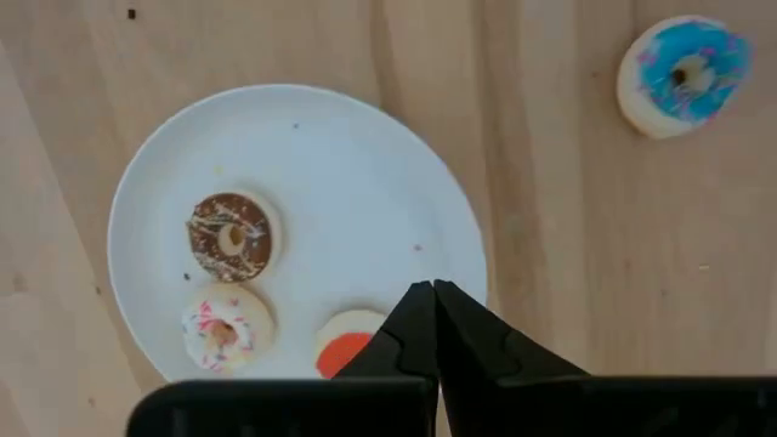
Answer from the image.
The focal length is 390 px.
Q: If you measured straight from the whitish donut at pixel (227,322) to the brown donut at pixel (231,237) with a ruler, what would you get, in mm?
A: 48 millimeters
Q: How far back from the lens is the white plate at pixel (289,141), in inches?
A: 7.8 inches
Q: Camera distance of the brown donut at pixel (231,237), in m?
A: 0.196 meters
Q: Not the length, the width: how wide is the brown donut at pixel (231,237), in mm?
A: 42 millimeters
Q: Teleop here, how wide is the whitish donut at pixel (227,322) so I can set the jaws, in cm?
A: 4.7 centimeters
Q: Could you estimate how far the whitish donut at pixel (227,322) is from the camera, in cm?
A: 20.9 centimeters
